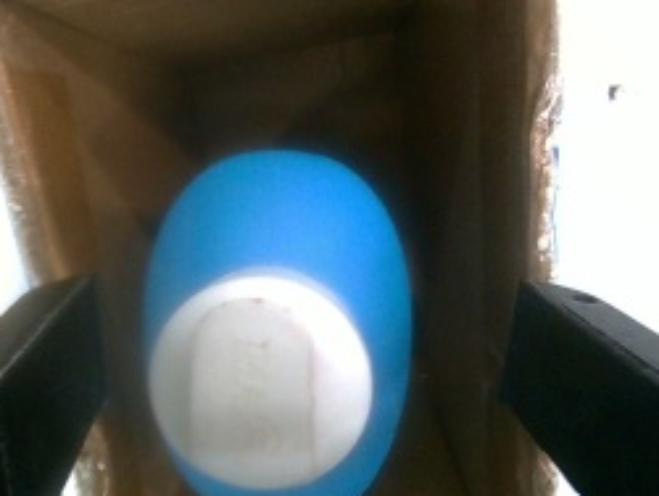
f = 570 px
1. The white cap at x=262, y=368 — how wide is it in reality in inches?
Approximately 1.2 inches
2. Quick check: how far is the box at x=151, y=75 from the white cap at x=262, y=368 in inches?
Approximately 6.1 inches
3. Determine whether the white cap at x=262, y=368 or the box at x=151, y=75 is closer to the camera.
The white cap
